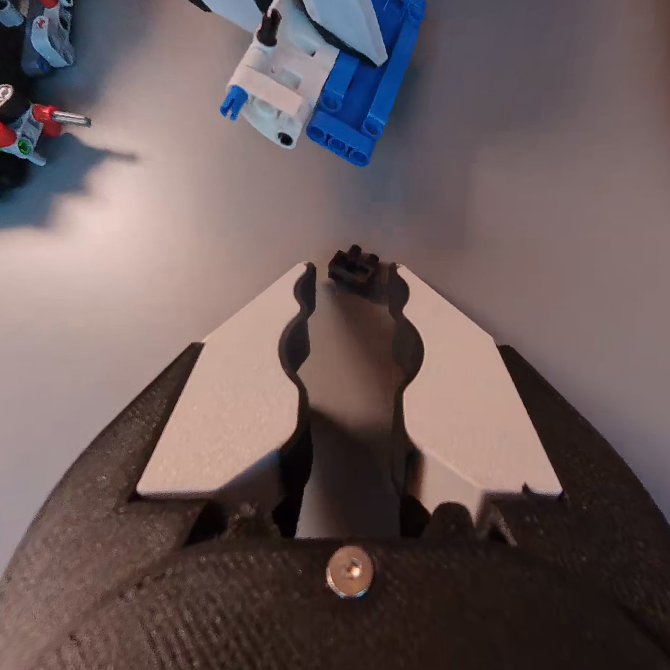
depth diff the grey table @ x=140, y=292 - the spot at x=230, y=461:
10 cm
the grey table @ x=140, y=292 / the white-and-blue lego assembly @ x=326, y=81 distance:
11 cm
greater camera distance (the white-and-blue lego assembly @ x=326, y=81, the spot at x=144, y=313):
the spot at x=144, y=313
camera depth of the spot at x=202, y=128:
18 cm
